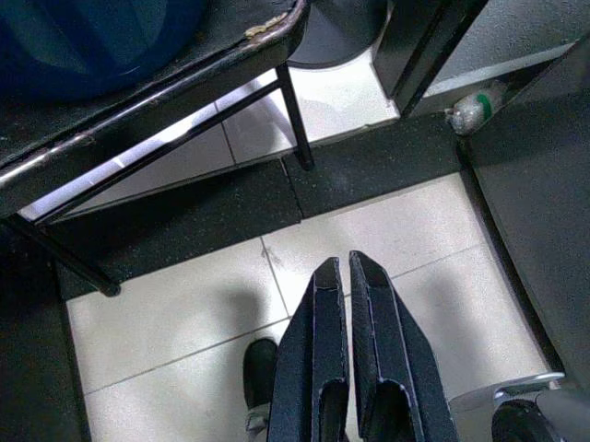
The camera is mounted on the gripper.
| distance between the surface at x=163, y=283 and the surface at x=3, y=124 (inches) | 16.6 |
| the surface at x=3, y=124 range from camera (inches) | 10.8 |
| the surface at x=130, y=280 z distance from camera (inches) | 25.6 |
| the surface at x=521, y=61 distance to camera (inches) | 26.1 |
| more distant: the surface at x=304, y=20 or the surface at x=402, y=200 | surface at x=402, y=200 |
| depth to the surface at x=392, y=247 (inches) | 27.9 |
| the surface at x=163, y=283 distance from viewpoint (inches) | 25.8 |
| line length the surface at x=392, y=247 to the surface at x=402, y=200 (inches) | 3.8 |
